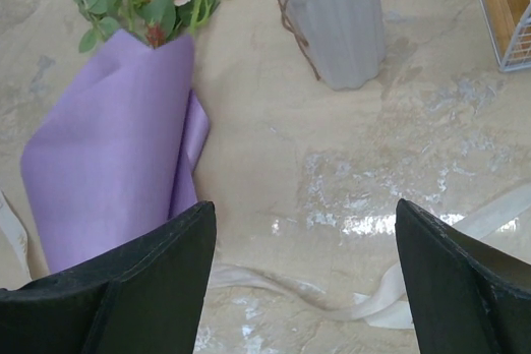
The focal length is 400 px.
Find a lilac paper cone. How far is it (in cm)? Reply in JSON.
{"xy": [109, 162], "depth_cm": 37.9}
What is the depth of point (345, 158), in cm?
40.3
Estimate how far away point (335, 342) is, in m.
0.356
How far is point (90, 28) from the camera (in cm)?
48.9
